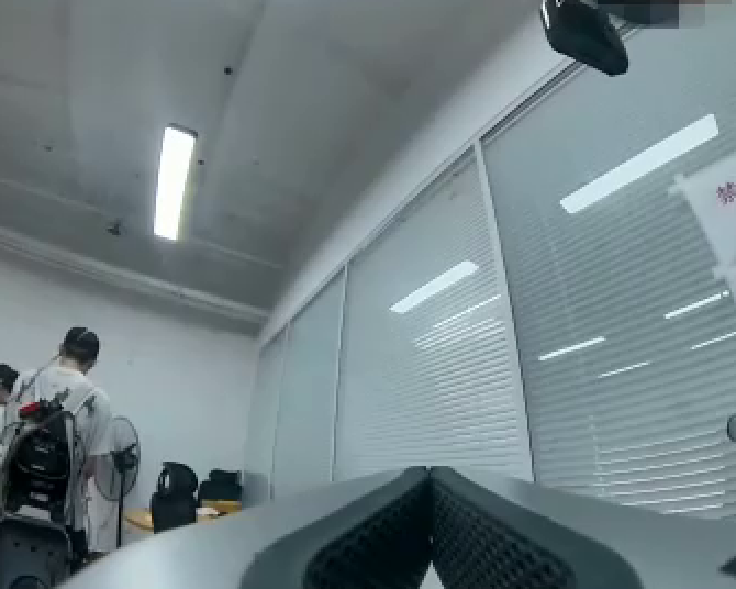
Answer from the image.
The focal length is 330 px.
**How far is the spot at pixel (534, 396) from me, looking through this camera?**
0.72 m

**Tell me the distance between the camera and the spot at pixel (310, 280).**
2.65 m

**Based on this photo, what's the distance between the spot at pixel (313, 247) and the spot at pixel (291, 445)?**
1.62 m

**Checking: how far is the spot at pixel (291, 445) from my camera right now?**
2.17 m

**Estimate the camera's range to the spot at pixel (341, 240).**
2.27 m

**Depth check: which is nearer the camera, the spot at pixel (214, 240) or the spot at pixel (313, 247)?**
the spot at pixel (313, 247)

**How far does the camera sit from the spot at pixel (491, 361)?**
0.88 m

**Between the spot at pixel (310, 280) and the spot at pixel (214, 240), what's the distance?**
2.05 m

